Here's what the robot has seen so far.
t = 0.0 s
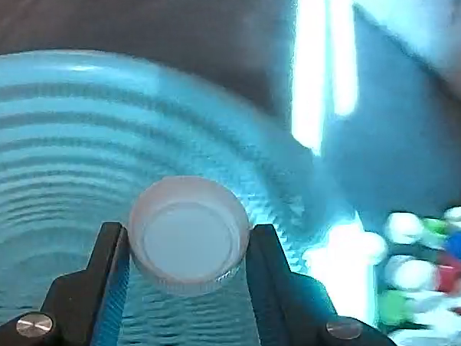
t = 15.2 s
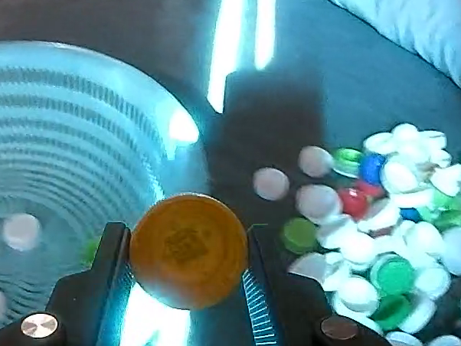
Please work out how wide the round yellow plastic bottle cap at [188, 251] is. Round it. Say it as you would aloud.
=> Three centimetres
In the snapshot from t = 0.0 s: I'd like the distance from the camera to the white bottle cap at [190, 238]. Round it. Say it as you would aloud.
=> Eleven centimetres
